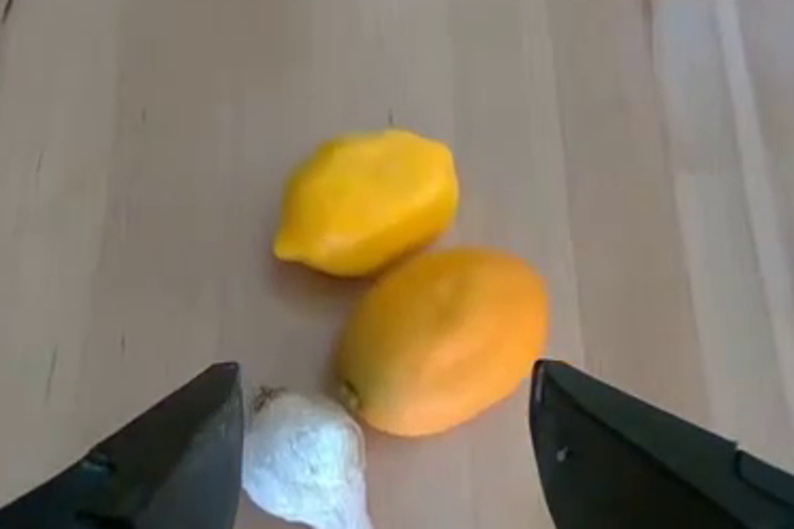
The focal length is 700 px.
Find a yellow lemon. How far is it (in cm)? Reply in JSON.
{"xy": [366, 199], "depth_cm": 23.2}
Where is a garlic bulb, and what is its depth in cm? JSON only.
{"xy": [308, 463], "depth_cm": 20.8}
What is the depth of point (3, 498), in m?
0.23
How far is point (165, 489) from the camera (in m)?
0.07
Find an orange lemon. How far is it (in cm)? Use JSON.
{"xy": [440, 340], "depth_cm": 20.9}
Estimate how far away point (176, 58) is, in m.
0.29
